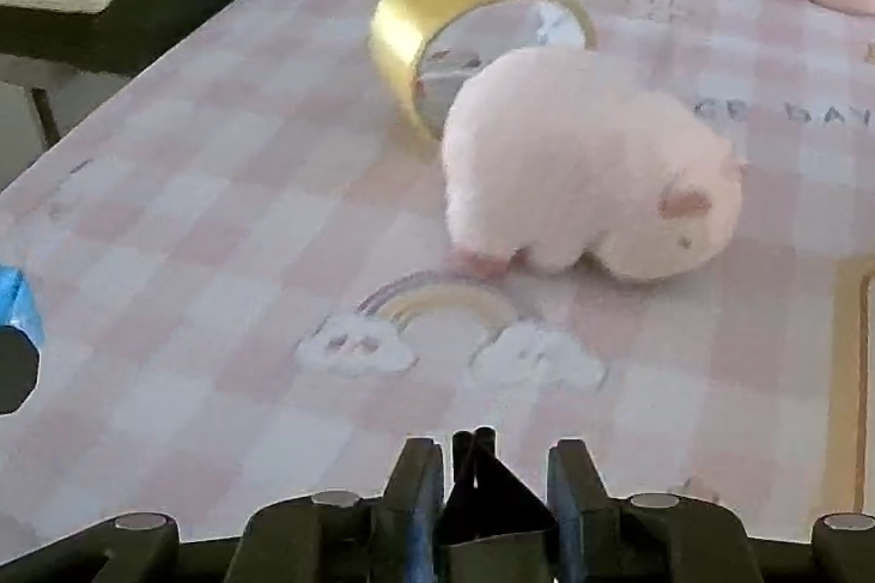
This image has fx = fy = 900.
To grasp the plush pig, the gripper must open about 106 millimeters.
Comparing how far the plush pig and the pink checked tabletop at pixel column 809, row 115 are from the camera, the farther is the pink checked tabletop.
